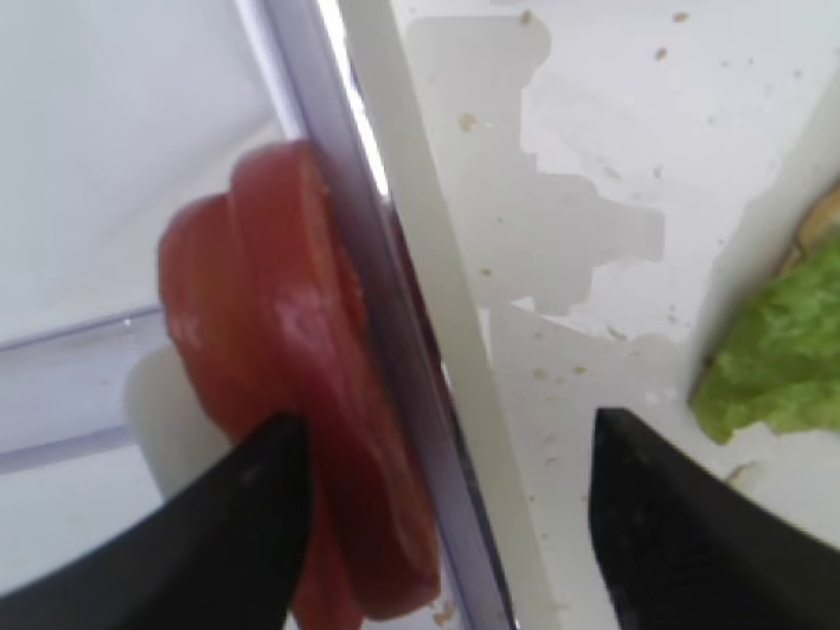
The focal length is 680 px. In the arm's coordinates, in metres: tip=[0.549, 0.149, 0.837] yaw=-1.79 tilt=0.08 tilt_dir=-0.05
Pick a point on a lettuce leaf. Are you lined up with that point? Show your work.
Lettuce leaf: at (801, 362)
Where the gripper would land: (451, 351)
Gap right in the image ≈ 0.077 m
Gap up in the image ≈ 0.006 m
Image right, in the arm's axes = (cos(yaw), sin(yaw)) = (cos(-1.79), sin(-1.79)) = (-0.217, -0.976)
Image up, in the arm's axes = (-sin(yaw), cos(yaw)) = (0.976, -0.217)
Move = gap right · image right + gap up · image up = 0.077 · (-0.217, -0.976) + 0.006 · (0.976, -0.217) = (-0.011, -0.076) m
Target = tip + move = (0.549, 0.149) + (-0.011, -0.076) = (0.538, 0.073) m
Distance to move = √((-0.011)² + (-0.076)²) = 0.077 m
Lined up (within 0.02 m)? 0.077 ≥ 0.02, so no
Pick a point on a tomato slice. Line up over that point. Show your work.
Tomato slice: at (260, 291)
Where the gripper would land: (451, 351)
Gap right in the image ≈ -0.029 m
Gap up in the image ≈ 0.034 m
Image right, in the arm's axes = (cos(yaw), sin(yaw)) = (cos(-1.79), sin(-1.79)) = (-0.217, -0.976)
Image up, in the arm's axes = (-sin(yaw), cos(yaw)) = (0.976, -0.217)
Move = gap right · image right + gap up · image up = -0.029 · (-0.217, -0.976) + 0.034 · (0.976, -0.217) = (0.039, 0.021) m
Target = tip + move = (0.549, 0.149) + (0.039, 0.021) = (0.588, 0.170) m
Distance to move = √(0.039² + 0.021²) = 0.044 m
Lined up to begin with (within 0.02 m)? 0.044 ≥ 0.02, so no
